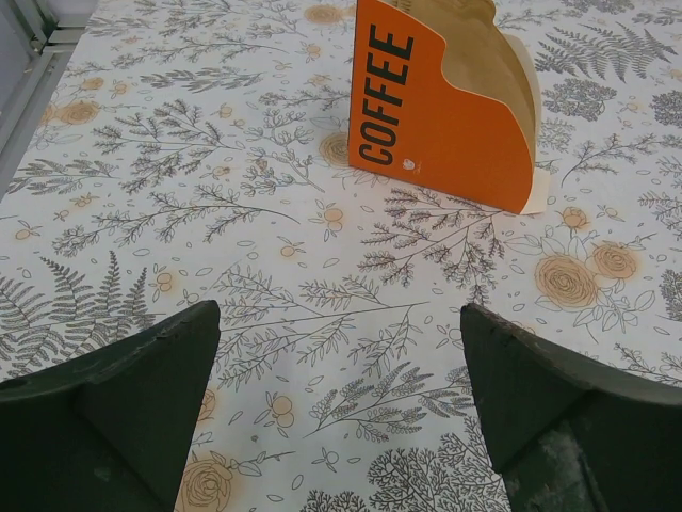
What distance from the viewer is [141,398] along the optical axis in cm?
9.3

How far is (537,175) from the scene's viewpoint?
0.310 m

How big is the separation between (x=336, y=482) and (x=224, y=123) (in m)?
0.273

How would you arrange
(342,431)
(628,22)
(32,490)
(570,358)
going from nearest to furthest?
(32,490) → (570,358) → (342,431) → (628,22)

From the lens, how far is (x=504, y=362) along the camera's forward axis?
4.30 inches

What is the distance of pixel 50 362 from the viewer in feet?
0.747

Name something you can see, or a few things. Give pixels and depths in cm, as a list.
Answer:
- COFFEE holder (426, 128): 25.0 cm
- coffee filter (496, 75): 24.9 cm

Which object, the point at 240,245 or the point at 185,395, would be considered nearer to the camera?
the point at 185,395

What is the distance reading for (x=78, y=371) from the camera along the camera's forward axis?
0.083m

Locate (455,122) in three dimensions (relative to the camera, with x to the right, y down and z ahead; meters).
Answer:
(0.065, -0.079, 0.238)

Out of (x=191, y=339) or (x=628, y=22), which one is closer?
(x=191, y=339)

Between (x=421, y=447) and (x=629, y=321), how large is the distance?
15.2 centimetres

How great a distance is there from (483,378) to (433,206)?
0.610ft

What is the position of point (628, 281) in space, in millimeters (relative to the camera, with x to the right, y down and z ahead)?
(184, 14, 265)

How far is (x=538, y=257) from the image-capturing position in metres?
0.273

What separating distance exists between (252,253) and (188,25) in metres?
0.289

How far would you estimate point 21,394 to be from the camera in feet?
0.224

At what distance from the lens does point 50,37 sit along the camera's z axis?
1.409 feet
